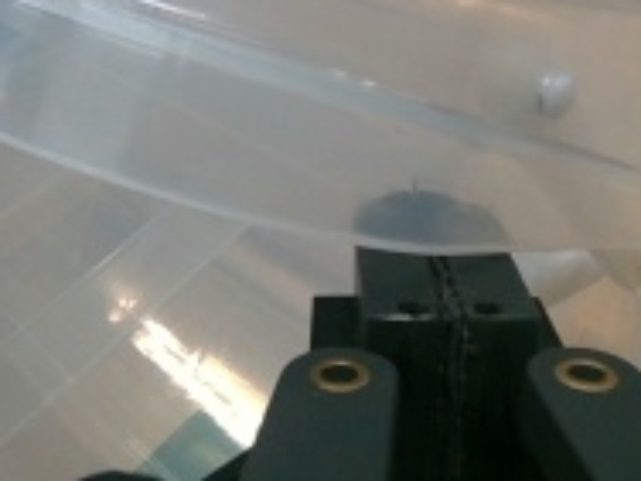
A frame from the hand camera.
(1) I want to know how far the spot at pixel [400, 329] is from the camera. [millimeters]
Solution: 88 millimeters.
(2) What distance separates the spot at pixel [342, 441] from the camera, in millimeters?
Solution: 68 millimeters.
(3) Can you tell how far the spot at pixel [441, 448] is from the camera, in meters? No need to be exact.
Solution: 0.09 meters.
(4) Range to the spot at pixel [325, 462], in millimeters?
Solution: 65 millimeters.
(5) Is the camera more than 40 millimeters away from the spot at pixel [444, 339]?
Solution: Yes.
